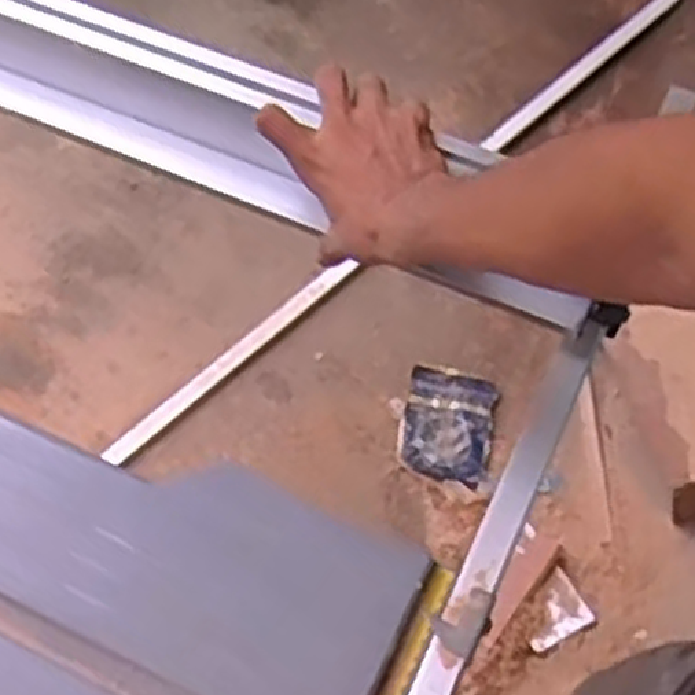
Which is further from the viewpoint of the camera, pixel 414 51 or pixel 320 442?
pixel 414 51

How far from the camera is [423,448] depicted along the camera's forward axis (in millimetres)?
1572

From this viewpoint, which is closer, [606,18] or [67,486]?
[67,486]

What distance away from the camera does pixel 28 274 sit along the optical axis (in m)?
1.687

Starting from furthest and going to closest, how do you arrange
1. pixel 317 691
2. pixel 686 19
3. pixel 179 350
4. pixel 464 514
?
pixel 686 19 → pixel 179 350 → pixel 464 514 → pixel 317 691

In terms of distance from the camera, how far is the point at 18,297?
166.8cm

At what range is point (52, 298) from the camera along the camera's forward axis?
166.3 centimetres

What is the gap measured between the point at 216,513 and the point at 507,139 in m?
1.341

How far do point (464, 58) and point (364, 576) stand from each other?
1.458m

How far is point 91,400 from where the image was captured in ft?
5.255

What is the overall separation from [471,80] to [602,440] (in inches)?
28.96

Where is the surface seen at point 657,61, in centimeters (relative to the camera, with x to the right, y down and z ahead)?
(52.4, -48.5, 184.2)

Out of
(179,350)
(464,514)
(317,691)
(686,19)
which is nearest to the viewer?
(317,691)

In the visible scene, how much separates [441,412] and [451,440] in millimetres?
45

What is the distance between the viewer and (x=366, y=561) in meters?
0.643

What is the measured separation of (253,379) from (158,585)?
3.169 ft

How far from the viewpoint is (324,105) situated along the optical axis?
0.684m

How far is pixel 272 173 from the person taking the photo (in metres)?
0.743

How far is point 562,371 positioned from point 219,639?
0.947 feet

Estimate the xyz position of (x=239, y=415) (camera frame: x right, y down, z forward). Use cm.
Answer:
(-16.2, 10.2, 157.9)

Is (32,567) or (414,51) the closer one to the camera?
(32,567)

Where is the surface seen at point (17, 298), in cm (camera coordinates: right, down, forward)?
(-52.7, -7.8, 166.7)

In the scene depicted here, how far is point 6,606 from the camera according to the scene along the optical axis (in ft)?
2.080
